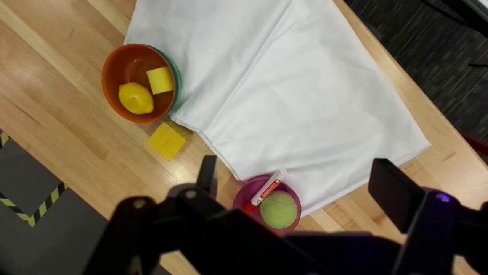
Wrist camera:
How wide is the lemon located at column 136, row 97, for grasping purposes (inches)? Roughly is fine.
2 in

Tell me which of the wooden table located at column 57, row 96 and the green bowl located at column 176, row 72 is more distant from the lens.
The wooden table

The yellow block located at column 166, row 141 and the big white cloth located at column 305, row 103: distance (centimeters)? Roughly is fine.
24 cm

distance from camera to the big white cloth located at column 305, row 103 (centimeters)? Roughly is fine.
48 cm

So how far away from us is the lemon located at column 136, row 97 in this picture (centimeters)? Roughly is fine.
44 cm

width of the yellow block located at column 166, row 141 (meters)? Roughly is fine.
0.05 m

